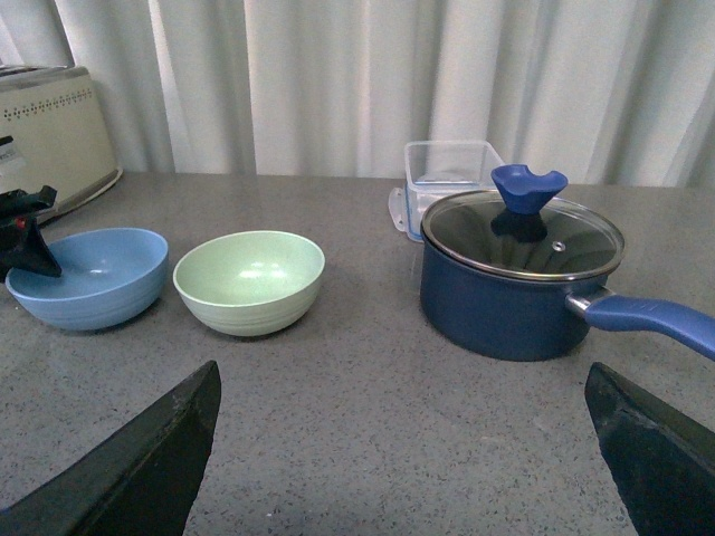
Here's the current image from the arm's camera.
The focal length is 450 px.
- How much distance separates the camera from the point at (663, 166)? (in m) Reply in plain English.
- Measured from the camera, the point at (663, 166) is 0.73 m away.
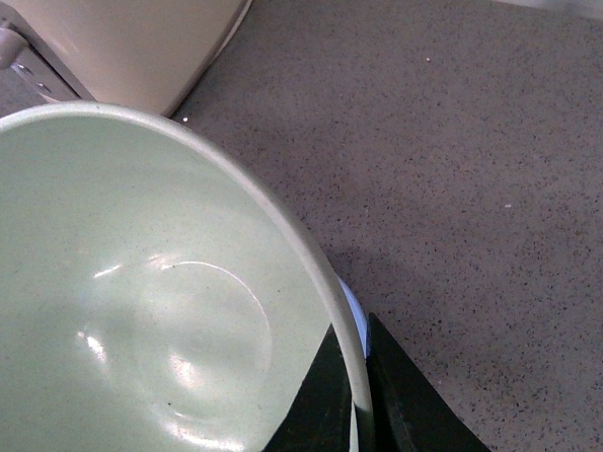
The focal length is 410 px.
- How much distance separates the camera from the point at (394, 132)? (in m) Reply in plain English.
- Measured from the camera, the point at (394, 132) is 0.36 m away.
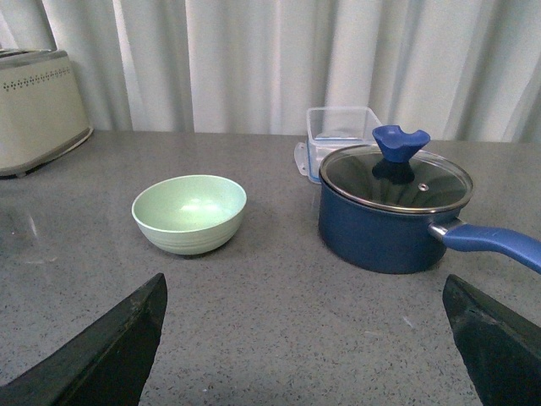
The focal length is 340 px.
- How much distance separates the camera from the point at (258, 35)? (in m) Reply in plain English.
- Measured from the camera, the point at (258, 35) is 0.68 m away.
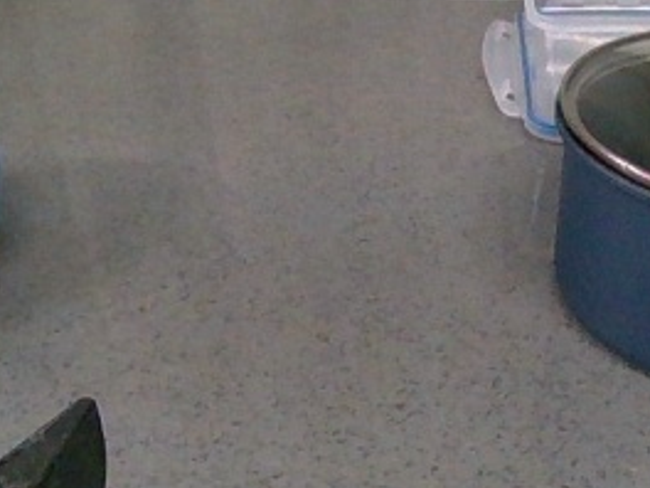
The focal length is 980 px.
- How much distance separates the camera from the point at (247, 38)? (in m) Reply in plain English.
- Measured from the camera, the point at (247, 38) is 0.70 m away.
